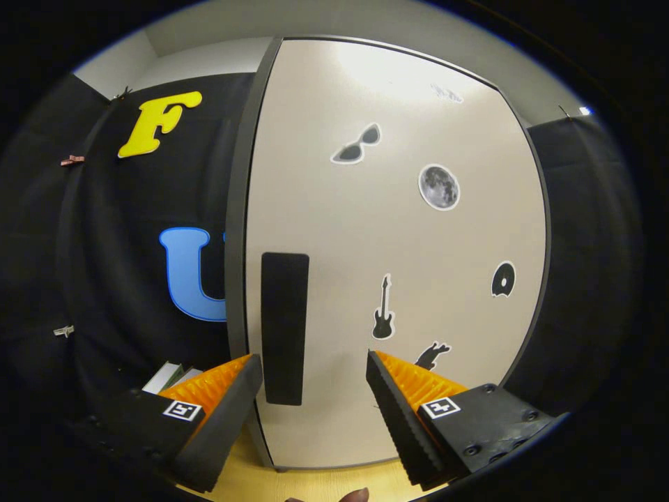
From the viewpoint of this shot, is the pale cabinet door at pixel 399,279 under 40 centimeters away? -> yep
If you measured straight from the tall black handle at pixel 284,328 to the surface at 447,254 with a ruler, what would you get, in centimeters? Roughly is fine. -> about 15 centimeters
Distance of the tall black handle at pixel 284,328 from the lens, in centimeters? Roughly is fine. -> about 16 centimeters
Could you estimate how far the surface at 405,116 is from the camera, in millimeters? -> about 174 millimeters
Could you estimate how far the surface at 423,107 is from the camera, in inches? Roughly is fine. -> about 7 inches
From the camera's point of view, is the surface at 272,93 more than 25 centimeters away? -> nope
